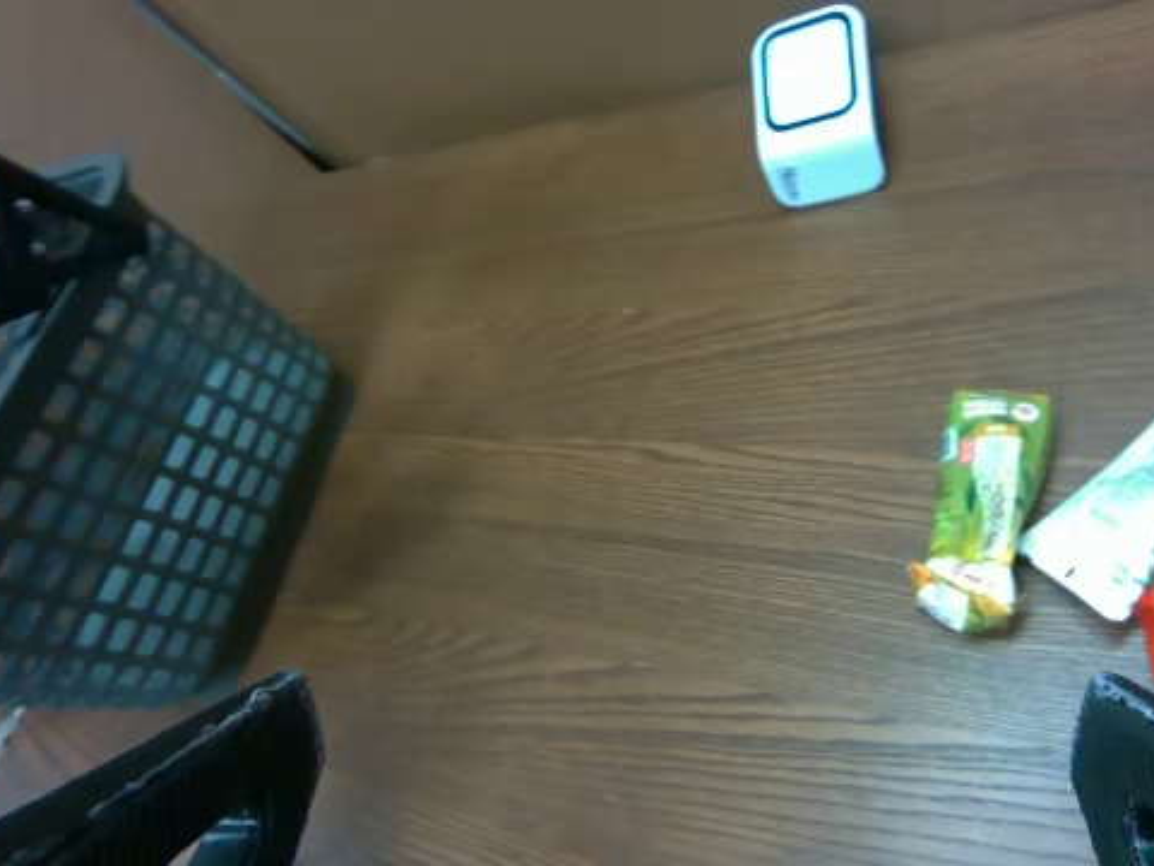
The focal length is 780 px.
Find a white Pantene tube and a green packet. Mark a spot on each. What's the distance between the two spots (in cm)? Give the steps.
White Pantene tube: at (1097, 542), depth ≈ 40.1 cm
Green packet: at (996, 455), depth ≈ 43.0 cm
Gap across the image ≈ 6.0 cm
Depth gap = 43.0 − 40.1 = 2.9 cm
Distance = √(gap across the image² + depth gap²) = √(6.0² + 2.9²) = 6.7 cm
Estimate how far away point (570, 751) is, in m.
0.519
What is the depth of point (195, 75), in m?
0.973
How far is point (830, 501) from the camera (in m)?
0.514
